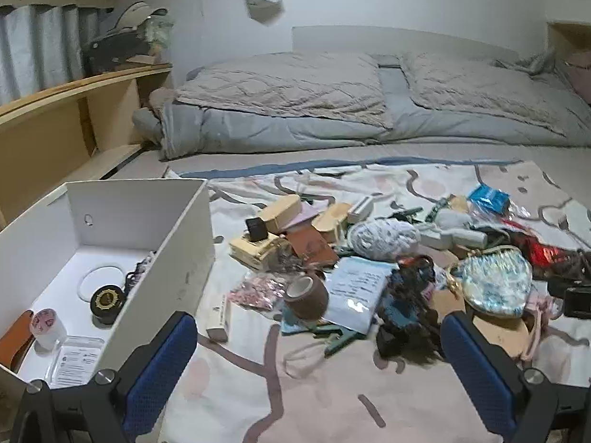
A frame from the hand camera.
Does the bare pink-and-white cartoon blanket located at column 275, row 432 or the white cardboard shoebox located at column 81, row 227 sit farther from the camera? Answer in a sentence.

Of the bare pink-and-white cartoon blanket located at column 275, row 432 and the white cardboard shoebox located at column 81, row 227, the one farther from the camera is the white cardboard shoebox.

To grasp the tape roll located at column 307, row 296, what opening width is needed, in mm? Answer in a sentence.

The true width of the tape roll located at column 307, row 296 is 39 mm.

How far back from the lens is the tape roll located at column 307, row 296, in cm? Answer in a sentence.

The camera sees the tape roll located at column 307, row 296 at a depth of 27.0 cm.

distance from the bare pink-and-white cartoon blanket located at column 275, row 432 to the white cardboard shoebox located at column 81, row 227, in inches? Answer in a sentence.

The distance from the bare pink-and-white cartoon blanket located at column 275, row 432 to the white cardboard shoebox located at column 81, row 227 is 16.6 in.

